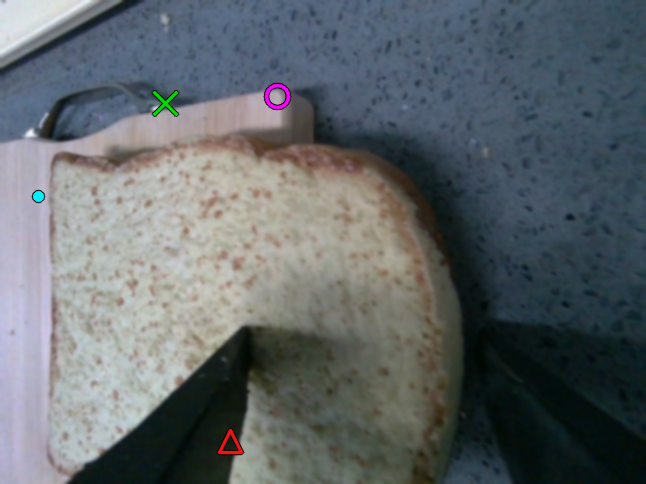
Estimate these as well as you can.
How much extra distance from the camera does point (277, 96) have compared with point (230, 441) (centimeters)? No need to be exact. 3
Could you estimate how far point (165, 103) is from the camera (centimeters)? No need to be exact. 15
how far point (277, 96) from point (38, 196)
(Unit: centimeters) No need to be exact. 14
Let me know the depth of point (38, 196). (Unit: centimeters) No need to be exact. 19
